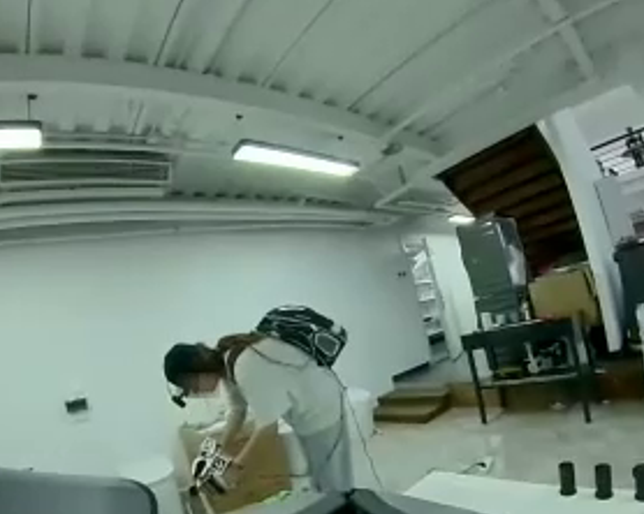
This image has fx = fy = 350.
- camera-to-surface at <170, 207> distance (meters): 2.9
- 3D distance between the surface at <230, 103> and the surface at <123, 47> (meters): 0.7
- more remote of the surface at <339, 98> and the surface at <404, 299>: surface at <404, 299>
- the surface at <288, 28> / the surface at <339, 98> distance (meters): 0.8
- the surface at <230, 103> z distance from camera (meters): 2.2
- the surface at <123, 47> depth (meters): 1.7
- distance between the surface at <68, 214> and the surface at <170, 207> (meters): 0.8
